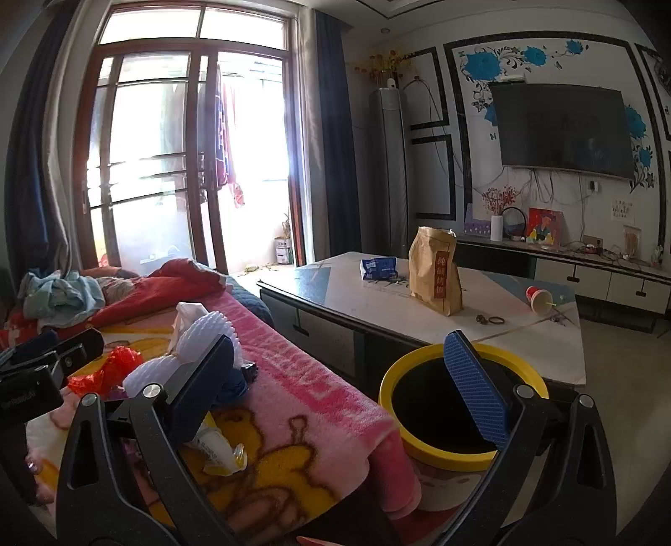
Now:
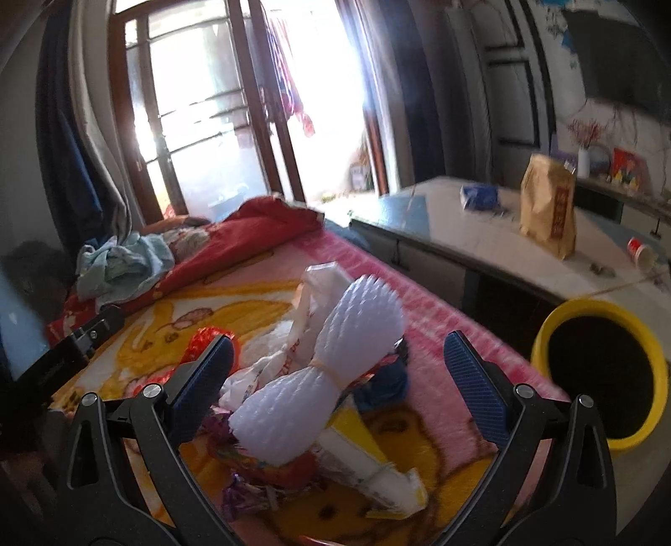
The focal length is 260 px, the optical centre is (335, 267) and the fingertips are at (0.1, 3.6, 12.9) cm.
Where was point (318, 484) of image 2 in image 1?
[178, 448]
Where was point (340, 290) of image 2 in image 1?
[198, 317]
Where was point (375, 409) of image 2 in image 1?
[223, 406]
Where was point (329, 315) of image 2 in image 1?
[187, 330]
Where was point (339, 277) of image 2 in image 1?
[200, 311]
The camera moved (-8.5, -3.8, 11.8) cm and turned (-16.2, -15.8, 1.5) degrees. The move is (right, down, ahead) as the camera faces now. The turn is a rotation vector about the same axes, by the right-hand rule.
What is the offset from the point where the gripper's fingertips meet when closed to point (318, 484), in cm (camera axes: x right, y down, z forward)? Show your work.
Match in image 1: (178, 448)
Lens distortion: large, but it has little effect on this depth
With the camera's turn undone = (178, 448) rotated by (16.2, 15.8, -1.5) degrees = (280, 345)
Shift in y = 345 - 484 = -139 px
Pixels from centre = 345 - 267 = 78 px
Depth = (focal length × move down - pixels from centre × move ahead) / shift = (260 × (-3.8) - 78 × 11.8) / (-139) = (-988 - 920.4) / (-139) = -1908.4 / (-139) = 13.7 cm
Right of the camera ≈ -1.3 cm
Down from the camera ≈ 15.6 cm
From the fingertips = (right, down, depth) - fingertips = (-1.3, 15.6, 13.7) - (0.1, 3.6, 12.9) = (-1.4, 12.0, 0.8) cm
Between the fingers? no
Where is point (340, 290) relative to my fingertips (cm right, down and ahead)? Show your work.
Match in image 1: (198, 317)
Lens distortion: too large to triangulate
Depth by eye ≈ 19.9 cm
Right of the camera = (x - centre x) × depth / focal length = (340 - 335) × 19.9 / 260 = 0.4 cm
Down from the camera = (y - centre y) × depth / focal length = (290 - 267) × 19.9 / 260 = 1.8 cm
From the fingertips = (right, down, depth) - fingertips = (0.4, 1.8, 19.9) - (0.1, 3.6, 12.9) = (0.3, -1.8, 7.0) cm
Between the fingers? no
